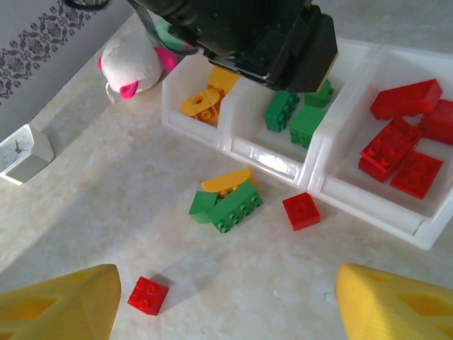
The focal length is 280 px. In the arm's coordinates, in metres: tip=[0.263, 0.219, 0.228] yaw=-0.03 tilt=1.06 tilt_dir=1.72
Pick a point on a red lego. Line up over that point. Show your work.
Red lego: pixel (146, 297)
Going straight down, the gripper lands at: (294, 328)
Offset right in the image ≈ -0.153 m
Offset up in the image ≈ 0.032 m
Image right, in the arm's axes = (cos(yaw), sin(yaw)) = (cos(-0.03), sin(-0.03)) = (1.000, -0.030)
Image up, in the arm's axes = (-sin(yaw), cos(yaw)) = (0.030, 1.000)
Move = offset right * image right + offset up * image up = -0.153 * (1.000, -0.030) + 0.032 * (0.030, 1.000) = (-0.152, 0.037) m
Goal = tip + move = (0.263, 0.219) + (-0.152, 0.037) = (0.111, 0.256) m
Length of the move = sqrt((-0.152)^2 + 0.037^2) = 0.156 m
Lined up before the move (within 0.02 m)? 0.156 >= 0.02, so no
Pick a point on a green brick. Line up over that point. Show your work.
Green brick: pixel (241, 202)
Going straight down, the gripper lands at: (294, 328)
Offset right in the image ≈ -0.039 m
Offset up in the image ≈ 0.125 m
Image right, in the arm's axes = (cos(yaw), sin(yaw)) = (cos(-0.03), sin(-0.03)) = (1.000, -0.030)
Image up, in the arm's axes = (-sin(yaw), cos(yaw)) = (0.030, 1.000)
Move = offset right * image right + offset up * image up = -0.039 * (1.000, -0.030) + 0.125 * (0.030, 1.000) = (-0.035, 0.126) m
Goal = tip + move = (0.263, 0.219) + (-0.035, 0.126) = (0.228, 0.345) m
Length of the move = sqrt((-0.035)^2 + 0.126^2) = 0.131 m
Lined up before the move (within 0.02 m)? 0.131 >= 0.02, so no
